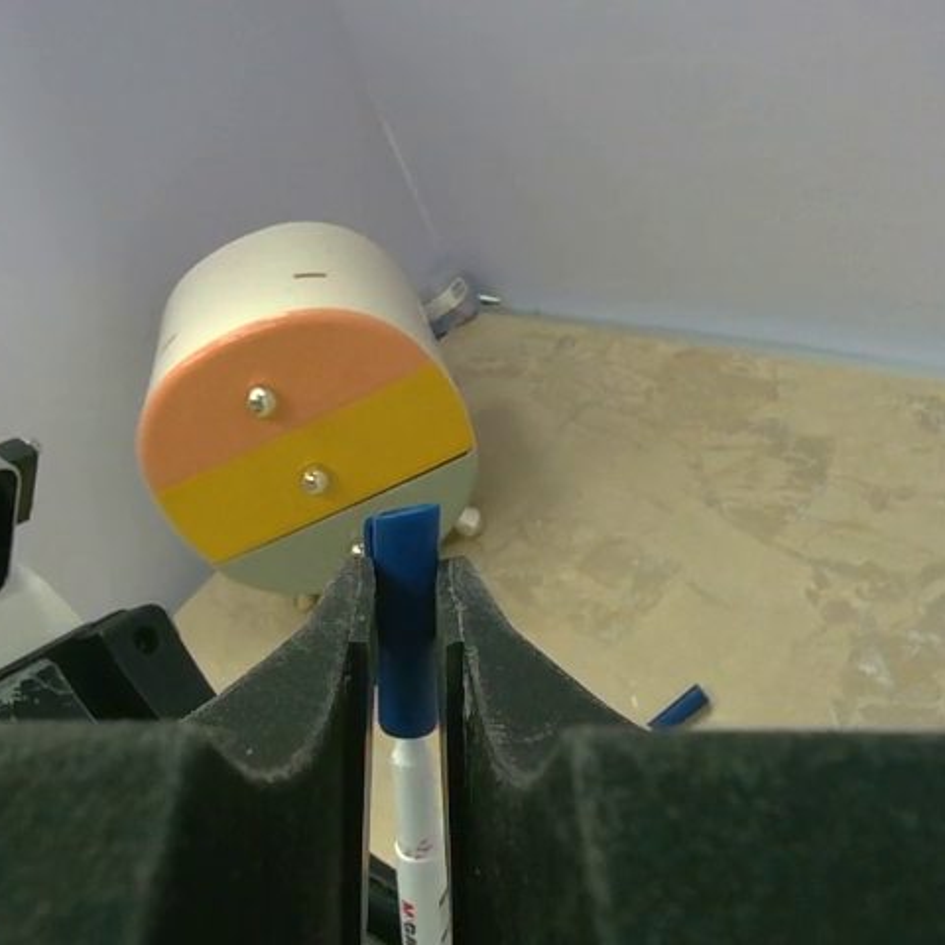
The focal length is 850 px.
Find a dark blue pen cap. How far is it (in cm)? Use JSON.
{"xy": [398, 536], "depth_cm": 13.8}
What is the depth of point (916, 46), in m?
0.495
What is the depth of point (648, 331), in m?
0.788
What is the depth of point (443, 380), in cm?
58.2
